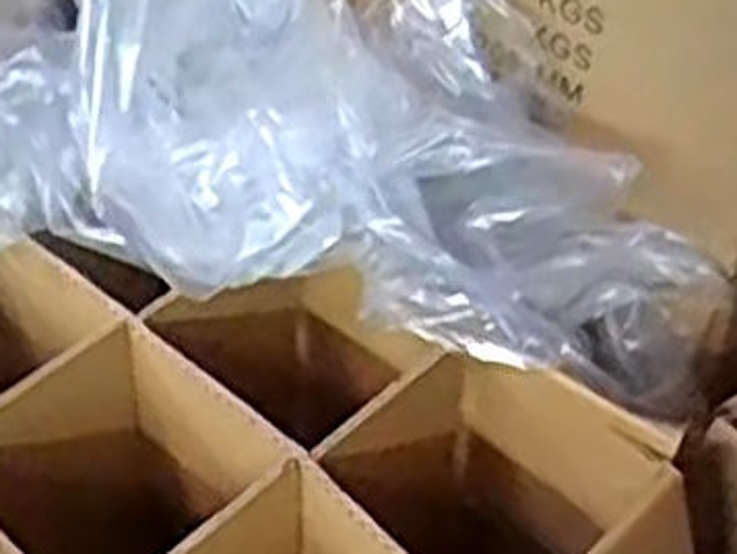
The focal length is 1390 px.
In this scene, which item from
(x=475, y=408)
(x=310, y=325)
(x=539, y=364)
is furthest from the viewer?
(x=310, y=325)

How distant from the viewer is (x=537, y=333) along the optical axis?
2.043 feet

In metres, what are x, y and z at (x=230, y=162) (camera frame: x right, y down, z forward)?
(-0.054, -0.045, 0.548)

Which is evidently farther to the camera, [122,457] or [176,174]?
[122,457]

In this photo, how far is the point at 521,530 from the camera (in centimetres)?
70.8

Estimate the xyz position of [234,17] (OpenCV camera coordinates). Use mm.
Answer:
(-77, -149, 795)

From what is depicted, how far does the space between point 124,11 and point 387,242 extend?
16.2 centimetres

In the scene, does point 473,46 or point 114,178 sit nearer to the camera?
point 114,178

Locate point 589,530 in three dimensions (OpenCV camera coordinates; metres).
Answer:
(0.106, 0.122, 0.673)

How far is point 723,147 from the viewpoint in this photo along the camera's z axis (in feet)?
2.164

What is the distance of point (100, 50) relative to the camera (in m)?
0.527

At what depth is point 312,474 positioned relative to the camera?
1.904 feet

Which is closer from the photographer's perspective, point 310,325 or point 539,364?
point 539,364

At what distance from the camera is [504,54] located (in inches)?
27.27

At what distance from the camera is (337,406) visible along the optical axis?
0.781 m

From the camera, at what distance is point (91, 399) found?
65.7 cm

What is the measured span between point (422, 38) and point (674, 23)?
121 millimetres

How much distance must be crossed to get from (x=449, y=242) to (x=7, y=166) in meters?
0.213

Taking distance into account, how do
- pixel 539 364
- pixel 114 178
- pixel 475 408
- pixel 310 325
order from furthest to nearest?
1. pixel 310 325
2. pixel 475 408
3. pixel 539 364
4. pixel 114 178

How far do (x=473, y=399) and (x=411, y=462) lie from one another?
0.072 metres

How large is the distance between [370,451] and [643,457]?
0.185 meters

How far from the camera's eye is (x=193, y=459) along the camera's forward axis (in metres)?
0.665

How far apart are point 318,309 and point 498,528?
14.6 cm
